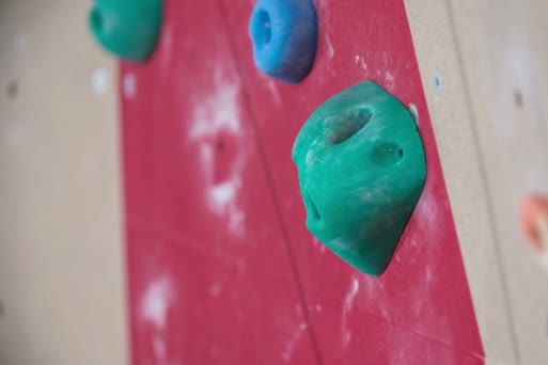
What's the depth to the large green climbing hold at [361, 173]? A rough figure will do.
Approximately 89 centimeters.

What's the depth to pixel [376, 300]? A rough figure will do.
Approximately 99 centimeters.

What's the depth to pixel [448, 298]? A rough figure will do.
Approximately 90 centimeters.

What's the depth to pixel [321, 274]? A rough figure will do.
Approximately 107 centimeters.

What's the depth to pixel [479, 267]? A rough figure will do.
Approximately 85 centimeters.

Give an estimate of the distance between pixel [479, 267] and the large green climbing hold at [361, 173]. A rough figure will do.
It comes to 12 centimeters.

